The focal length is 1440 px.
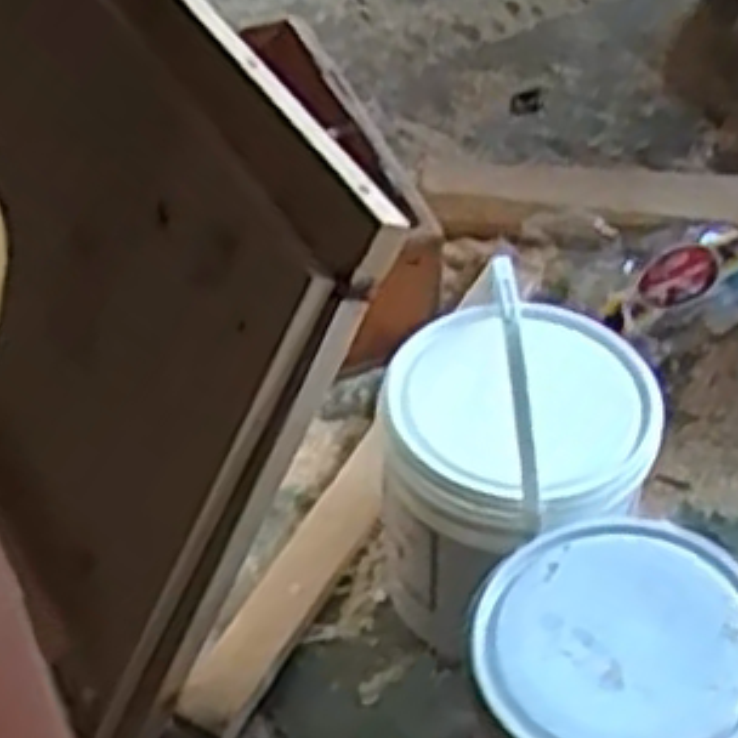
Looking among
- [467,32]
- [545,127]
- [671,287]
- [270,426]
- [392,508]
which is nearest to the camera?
[270,426]

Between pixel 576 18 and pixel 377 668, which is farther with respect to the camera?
pixel 576 18

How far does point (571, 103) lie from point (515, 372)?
2.099 ft

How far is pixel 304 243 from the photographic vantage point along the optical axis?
87.0 cm

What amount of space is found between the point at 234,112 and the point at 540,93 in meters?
0.644

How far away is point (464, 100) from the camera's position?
153.7 centimetres

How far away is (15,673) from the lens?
12.98 inches

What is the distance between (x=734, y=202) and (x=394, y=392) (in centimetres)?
51.3

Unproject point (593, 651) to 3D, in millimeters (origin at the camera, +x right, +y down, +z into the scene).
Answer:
(130, 164, 823)

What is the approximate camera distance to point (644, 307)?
1268 mm

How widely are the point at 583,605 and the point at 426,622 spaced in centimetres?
23.9

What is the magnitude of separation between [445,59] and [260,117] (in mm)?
749

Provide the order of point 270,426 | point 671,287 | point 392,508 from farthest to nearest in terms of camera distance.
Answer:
point 671,287 → point 392,508 → point 270,426

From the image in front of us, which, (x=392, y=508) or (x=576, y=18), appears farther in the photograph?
(x=576, y=18)

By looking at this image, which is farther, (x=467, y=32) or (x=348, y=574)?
(x=467, y=32)

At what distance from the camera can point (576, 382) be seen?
94.3cm

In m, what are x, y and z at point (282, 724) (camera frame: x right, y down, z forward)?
(-0.062, 0.258, 1.040)

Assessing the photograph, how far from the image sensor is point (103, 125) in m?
1.024

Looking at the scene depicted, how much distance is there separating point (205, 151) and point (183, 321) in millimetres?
113

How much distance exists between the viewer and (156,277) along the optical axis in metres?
0.968

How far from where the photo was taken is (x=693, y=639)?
2.691 ft

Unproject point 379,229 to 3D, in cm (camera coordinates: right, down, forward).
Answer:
(0.7, -7.9, 82.9)

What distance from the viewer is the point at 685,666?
0.808 m
